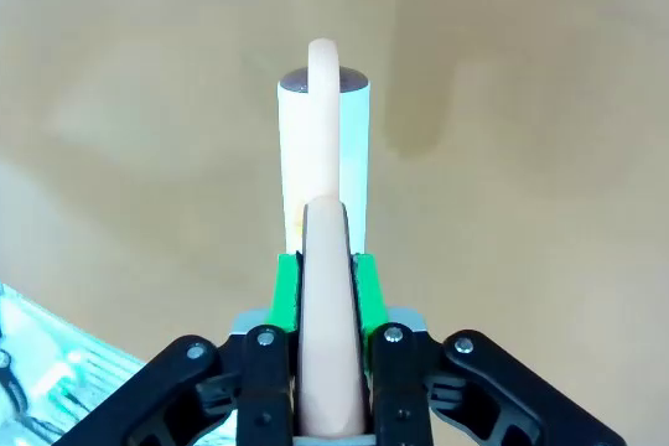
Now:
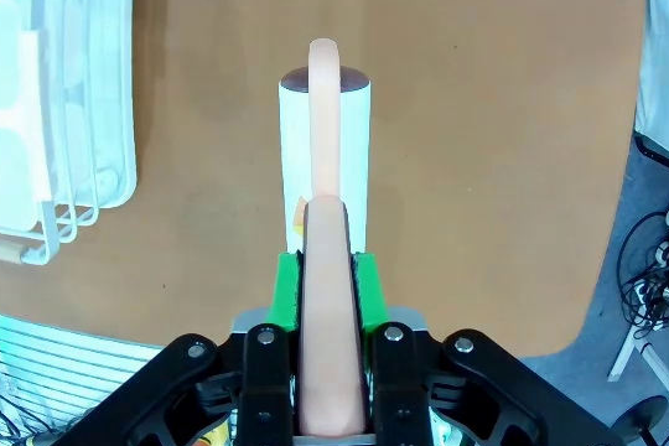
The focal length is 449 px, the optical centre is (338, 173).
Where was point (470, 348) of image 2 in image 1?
on the gripper
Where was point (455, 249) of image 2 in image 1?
[631, 388]
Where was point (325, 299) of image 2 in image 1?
moved
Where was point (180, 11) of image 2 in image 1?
[473, 130]
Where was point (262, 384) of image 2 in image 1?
on the gripper
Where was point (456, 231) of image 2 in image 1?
[639, 374]
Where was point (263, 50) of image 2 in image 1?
[547, 193]
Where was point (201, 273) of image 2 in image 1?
hidden
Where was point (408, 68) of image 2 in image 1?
[659, 237]
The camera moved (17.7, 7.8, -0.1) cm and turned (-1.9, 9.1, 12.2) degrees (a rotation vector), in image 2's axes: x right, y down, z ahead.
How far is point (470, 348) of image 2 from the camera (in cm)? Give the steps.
In image 1: it moves with the camera, so can't triangulate
Depth by eye ≈ 11.0 cm
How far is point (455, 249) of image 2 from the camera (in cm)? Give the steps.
In image 1: (631, 388)
Lens distortion: too large to triangulate
Depth by eye ≈ 42.1 cm
